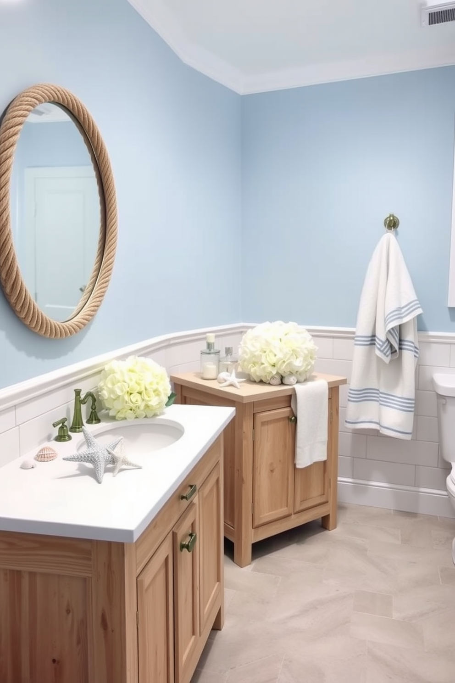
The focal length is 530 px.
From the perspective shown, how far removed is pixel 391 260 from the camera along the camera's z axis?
2.62 metres

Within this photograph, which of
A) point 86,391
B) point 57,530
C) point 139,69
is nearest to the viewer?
point 57,530

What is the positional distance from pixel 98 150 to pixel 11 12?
0.48 metres

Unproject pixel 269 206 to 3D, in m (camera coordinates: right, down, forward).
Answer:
(0.23, -0.76, 3.00)

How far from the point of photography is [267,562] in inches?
92.8

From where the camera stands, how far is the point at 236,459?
2.29 m

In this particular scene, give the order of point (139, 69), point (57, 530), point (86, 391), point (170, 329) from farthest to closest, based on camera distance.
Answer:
1. point (170, 329)
2. point (139, 69)
3. point (86, 391)
4. point (57, 530)

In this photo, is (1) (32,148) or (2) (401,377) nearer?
(1) (32,148)

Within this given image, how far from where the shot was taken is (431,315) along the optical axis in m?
2.73

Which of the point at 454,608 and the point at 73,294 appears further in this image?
the point at 454,608

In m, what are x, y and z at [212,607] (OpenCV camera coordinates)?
(-0.05, 0.88, 1.76)

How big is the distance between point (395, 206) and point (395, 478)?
4.74 feet

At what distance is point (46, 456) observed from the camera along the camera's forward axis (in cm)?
138

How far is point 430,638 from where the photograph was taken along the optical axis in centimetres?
186

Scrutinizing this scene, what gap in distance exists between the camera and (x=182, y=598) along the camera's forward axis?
1.42 meters

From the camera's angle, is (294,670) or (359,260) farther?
(359,260)

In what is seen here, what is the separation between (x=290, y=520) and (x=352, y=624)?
23.0 inches

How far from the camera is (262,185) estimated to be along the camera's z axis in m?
3.00

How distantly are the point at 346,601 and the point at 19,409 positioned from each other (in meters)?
1.46

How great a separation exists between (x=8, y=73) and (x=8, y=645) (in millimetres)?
1353

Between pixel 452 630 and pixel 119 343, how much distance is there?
1.60 m

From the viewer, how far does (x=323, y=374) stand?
264 cm

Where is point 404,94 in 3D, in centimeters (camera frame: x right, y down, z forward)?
(89, -125, 268)
